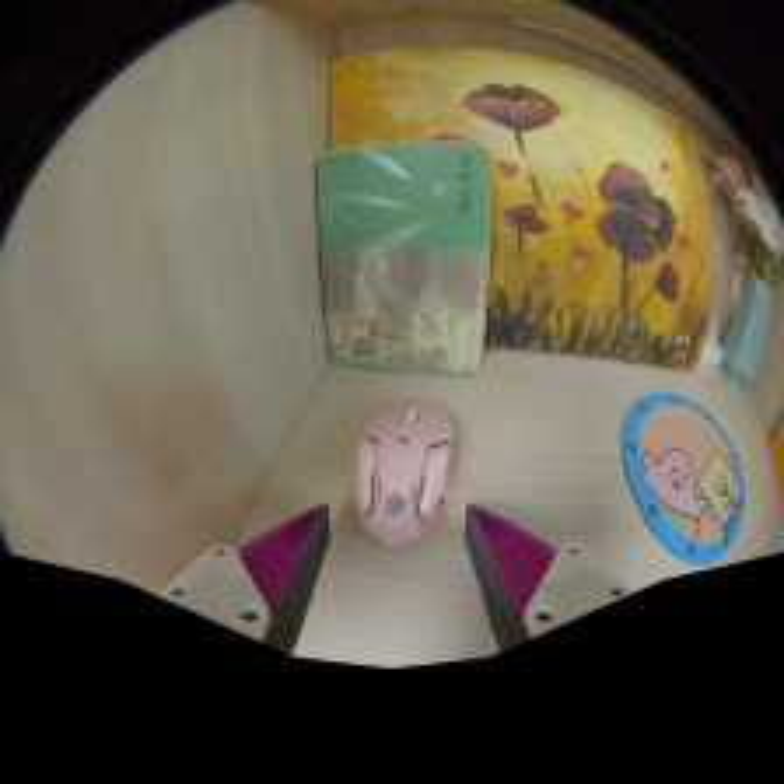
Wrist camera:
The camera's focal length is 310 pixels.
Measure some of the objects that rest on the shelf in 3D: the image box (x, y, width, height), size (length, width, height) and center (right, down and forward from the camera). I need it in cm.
1. pink computer mouse: [354, 402, 101, 144]; [10.2, 6.3, 4.0]; [1.0, 5.6, 20.9] cm

